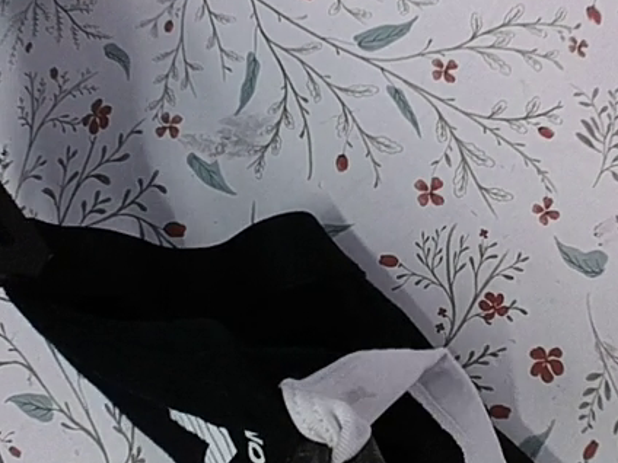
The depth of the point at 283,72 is 0.238 metres.
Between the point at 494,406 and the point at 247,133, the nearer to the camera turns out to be the point at 494,406.
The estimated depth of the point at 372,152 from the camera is 0.223 metres.
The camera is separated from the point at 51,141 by 0.251 metres.
